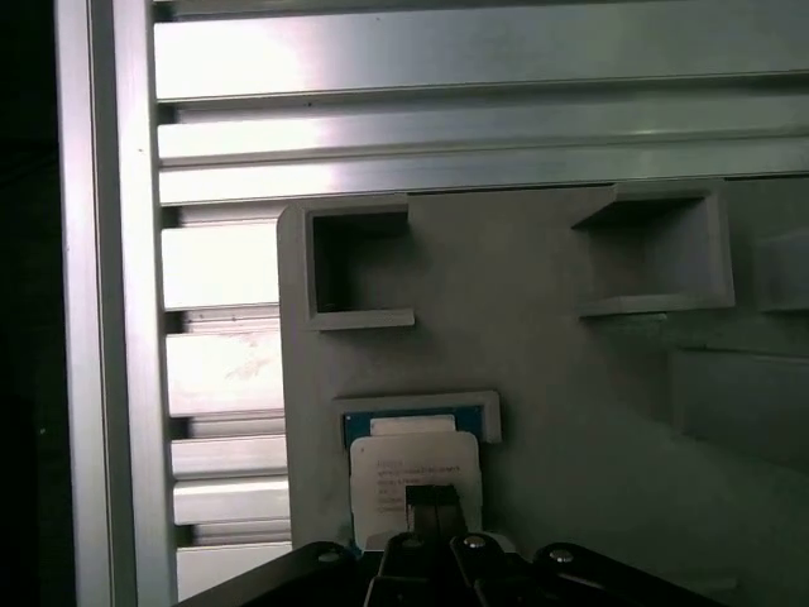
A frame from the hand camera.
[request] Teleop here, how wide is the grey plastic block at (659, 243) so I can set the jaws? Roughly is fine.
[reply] About 47 mm
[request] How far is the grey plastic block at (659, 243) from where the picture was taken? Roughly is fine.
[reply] About 174 mm
